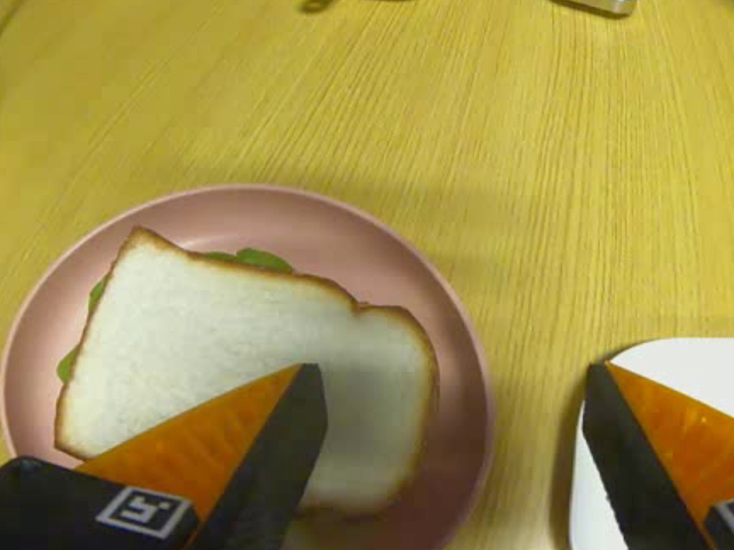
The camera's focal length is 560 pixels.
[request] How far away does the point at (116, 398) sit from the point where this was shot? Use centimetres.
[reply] About 20.5 cm
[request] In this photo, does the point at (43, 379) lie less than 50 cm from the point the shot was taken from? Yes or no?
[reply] Yes
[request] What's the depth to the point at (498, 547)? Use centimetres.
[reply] About 20.2 cm
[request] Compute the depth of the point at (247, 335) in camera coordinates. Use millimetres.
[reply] About 219 mm
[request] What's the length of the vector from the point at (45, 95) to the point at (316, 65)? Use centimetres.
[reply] About 20.1 cm
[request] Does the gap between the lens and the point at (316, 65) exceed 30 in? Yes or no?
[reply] No
